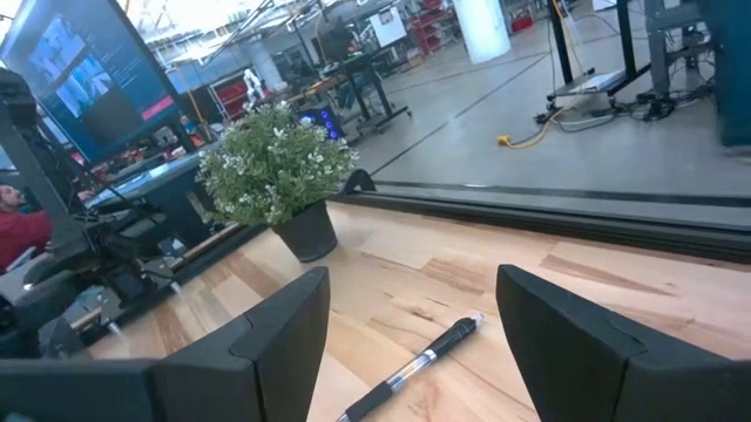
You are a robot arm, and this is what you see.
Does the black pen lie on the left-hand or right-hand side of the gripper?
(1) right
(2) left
1
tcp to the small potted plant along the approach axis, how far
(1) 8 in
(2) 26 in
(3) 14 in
3
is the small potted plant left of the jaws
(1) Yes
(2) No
1
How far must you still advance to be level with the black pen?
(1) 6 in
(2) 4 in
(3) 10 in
1
